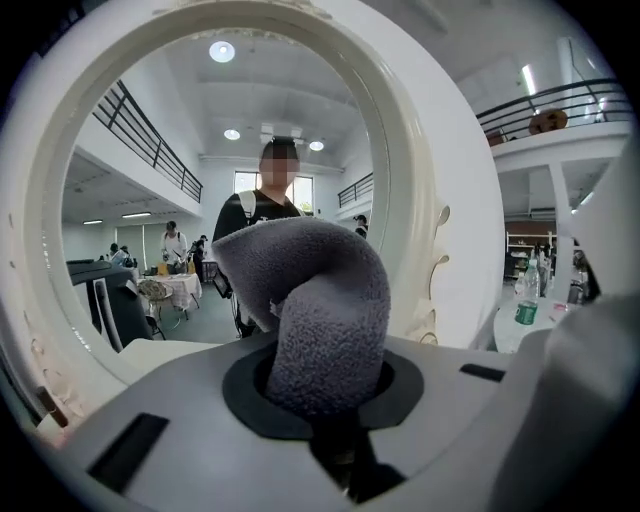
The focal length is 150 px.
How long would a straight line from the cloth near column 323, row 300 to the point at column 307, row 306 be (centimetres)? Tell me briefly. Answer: 0.9 cm
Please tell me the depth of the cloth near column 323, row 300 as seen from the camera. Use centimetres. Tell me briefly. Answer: I'd say 7.5 cm.
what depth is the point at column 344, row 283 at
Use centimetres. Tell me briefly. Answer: Somewhere near 8.5 cm.
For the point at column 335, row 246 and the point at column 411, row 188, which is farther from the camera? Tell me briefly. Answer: It's the point at column 411, row 188.
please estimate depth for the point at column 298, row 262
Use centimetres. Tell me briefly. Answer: Depth: 9.2 cm.
